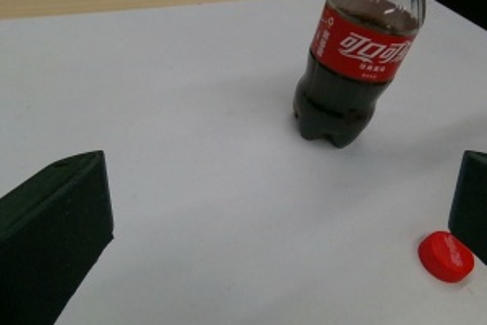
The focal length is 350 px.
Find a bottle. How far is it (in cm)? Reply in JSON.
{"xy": [372, 13], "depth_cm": 19.8}
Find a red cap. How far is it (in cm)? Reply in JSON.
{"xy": [447, 257], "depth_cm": 20.7}
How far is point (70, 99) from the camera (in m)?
0.251
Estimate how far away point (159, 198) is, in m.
0.210
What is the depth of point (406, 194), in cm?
25.4
